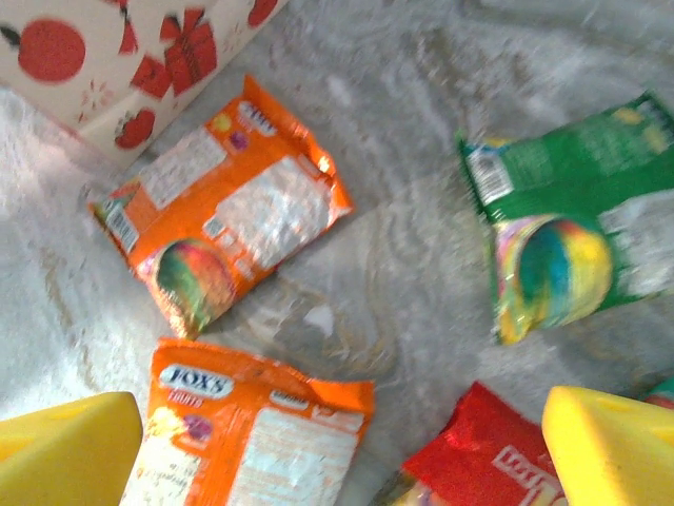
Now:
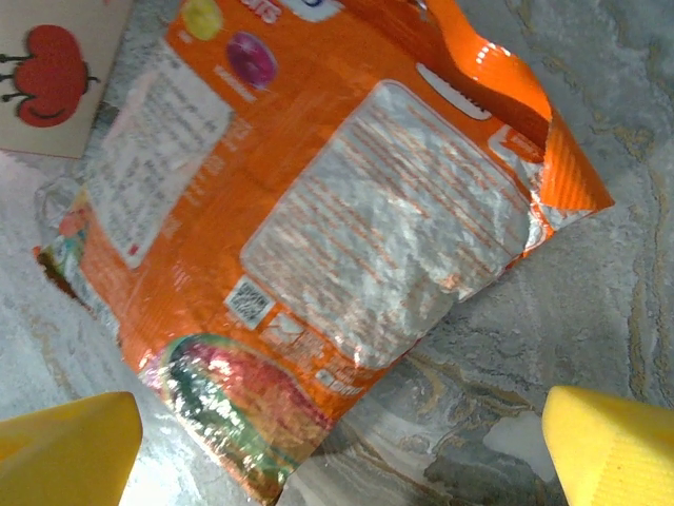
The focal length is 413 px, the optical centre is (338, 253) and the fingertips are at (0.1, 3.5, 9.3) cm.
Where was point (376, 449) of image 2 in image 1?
[252, 326]
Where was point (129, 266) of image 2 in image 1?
[157, 208]
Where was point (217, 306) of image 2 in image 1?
[198, 227]
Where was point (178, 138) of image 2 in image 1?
[200, 161]
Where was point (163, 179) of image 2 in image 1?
[188, 175]
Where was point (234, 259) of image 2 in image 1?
[212, 209]
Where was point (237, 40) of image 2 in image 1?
[235, 134]
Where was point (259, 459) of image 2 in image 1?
[194, 307]
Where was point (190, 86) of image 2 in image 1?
[210, 144]
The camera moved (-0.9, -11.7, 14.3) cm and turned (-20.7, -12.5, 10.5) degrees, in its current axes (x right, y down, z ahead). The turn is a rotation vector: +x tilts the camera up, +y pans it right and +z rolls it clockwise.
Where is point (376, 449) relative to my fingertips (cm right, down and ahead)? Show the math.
Match in image 1: (252, 326)
Lens distortion: small
With the camera's turn undone = (252, 326) rotated by (20.7, 12.5, -10.5) degrees = (345, 181)
Parallax in y = 181 - 449 = -268 px
Pixels from centre = 181 - 253 = -72 px
Depth = (focal length · move down - pixels from centre · move ahead) / parallax = (413 · (-11.7) - (-72) · 14.3) / (-268) = (-4832.1 - (-1029.6)) / (-268) = -3802.5 / (-268) = 14.2 cm
Right of the camera = (x - centre x) · depth / focal length = (376 - 338) · 14.2 / 413 = 1.3 cm
Down from the camera = (y - centre y) · depth / focal length = (449 - 253) · 14.2 / 413 = 6.7 cm
Offset = (right, down, depth) - fingertips = (1.3, 6.7, 14.2) - (0.1, 3.5, 9.3) = (1.2, 3.2, 4.9) cm
Between the fingers? no
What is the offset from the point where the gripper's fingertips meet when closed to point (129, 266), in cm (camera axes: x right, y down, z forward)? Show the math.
Match in image 1: (157, 208)
Lens distortion: small
With the camera's turn undone = (157, 208) rotated by (20.7, 12.5, -10.5) degrees = (226, 82)
Parallax in y = 82 - 266 = -184 px
Pixels from centre = 82 - 253 = -171 px
Depth = (focal length · move down - pixels from centre · move ahead) / parallax = (413 · (-11.7) - (-171) · 14.3) / (-184) = (-4832.1 - (-2445.3)) / (-184) = -2386.8 / (-184) = 13.0 cm
Right of the camera = (x - centre x) · depth / focal length = (129 - 338) · 13.0 / 413 = -6.6 cm
Down from the camera = (y - centre y) · depth / focal length = (266 - 253) · 13.0 / 413 = 0.4 cm
Offset = (right, down, depth) - fingertips = (-6.6, 0.4, 13.0) - (0.1, 3.5, 9.3) = (-6.7, -3.1, 3.7) cm
Between the fingers? no
